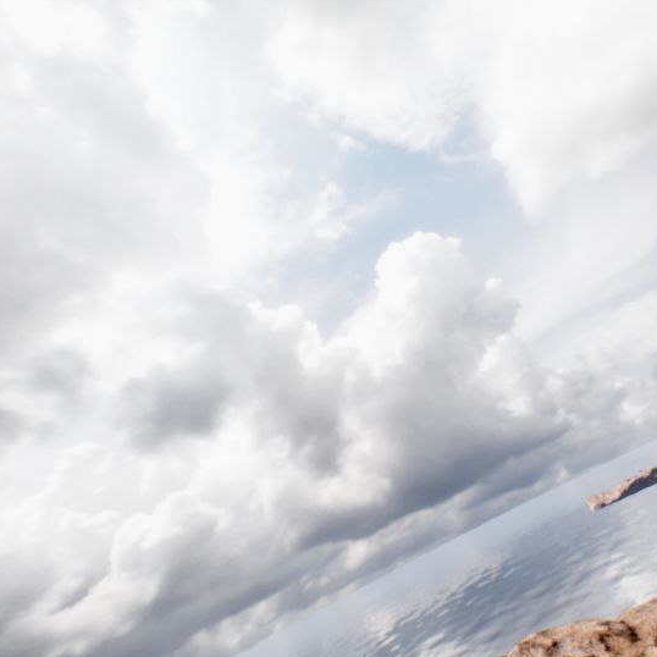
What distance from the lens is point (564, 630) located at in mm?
36789

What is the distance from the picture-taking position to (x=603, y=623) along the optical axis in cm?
3610

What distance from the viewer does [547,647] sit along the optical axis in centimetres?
3319

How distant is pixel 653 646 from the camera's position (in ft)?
101

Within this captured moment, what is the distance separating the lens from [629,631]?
1335 inches

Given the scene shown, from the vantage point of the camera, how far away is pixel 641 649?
31302mm

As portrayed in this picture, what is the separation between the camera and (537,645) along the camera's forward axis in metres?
33.5

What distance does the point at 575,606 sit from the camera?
258 feet
